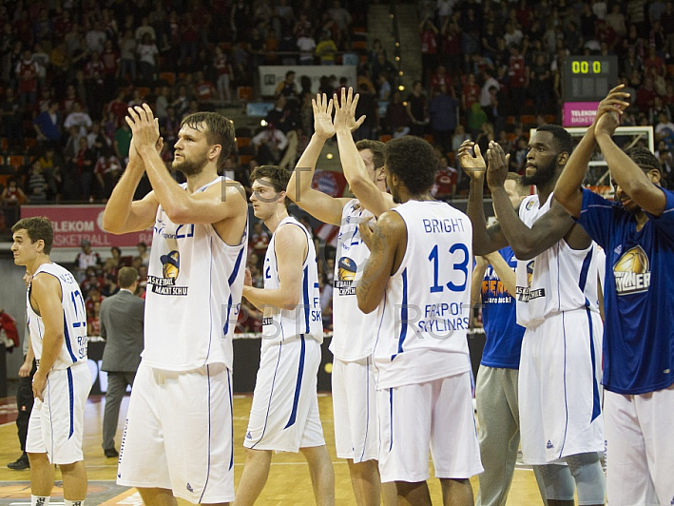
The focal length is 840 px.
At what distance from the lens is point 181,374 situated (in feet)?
13.9

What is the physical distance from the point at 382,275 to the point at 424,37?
19.5 meters

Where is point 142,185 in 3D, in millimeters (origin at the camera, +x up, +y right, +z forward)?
(1398, -4064, 17673)

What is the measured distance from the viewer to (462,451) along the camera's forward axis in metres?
4.25

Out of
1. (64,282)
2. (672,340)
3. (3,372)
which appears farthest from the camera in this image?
(3,372)

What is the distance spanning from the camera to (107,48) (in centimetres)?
2226

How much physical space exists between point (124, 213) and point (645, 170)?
2.68 metres

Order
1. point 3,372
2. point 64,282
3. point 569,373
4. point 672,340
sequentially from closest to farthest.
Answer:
point 672,340 < point 569,373 < point 64,282 < point 3,372

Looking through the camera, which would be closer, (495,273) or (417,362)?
(417,362)

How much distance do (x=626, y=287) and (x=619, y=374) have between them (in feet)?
1.36

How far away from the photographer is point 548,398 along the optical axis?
15.1 ft

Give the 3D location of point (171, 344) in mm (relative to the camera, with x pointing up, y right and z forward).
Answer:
(-463, -834, 4270)

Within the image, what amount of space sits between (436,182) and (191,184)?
43.9 feet

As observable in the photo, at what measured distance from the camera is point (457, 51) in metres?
22.4

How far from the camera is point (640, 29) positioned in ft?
74.3

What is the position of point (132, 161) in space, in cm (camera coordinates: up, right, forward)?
(47, -105, 434)

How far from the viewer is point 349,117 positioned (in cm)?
533

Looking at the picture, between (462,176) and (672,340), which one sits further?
(462,176)

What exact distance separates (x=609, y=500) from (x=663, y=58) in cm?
1986

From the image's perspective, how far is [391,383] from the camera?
13.9 ft

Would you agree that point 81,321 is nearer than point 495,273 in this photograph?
No

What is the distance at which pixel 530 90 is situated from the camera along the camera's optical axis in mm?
20914

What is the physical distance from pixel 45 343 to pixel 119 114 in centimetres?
1508
